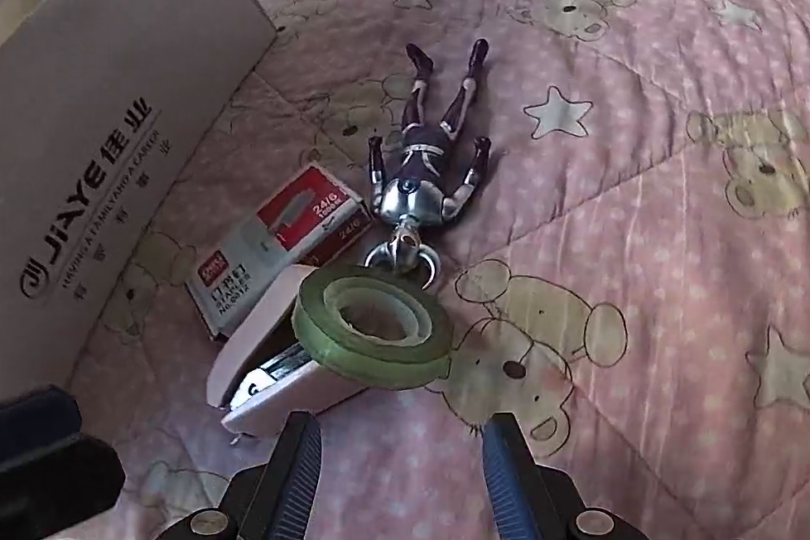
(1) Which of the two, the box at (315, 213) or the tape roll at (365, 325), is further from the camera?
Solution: box
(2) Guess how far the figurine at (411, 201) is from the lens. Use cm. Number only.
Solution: 17.7
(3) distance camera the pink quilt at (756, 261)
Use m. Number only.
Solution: 0.140
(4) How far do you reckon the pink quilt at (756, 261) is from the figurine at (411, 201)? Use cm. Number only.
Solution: 12.3
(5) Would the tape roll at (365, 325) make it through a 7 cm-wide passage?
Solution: Yes.
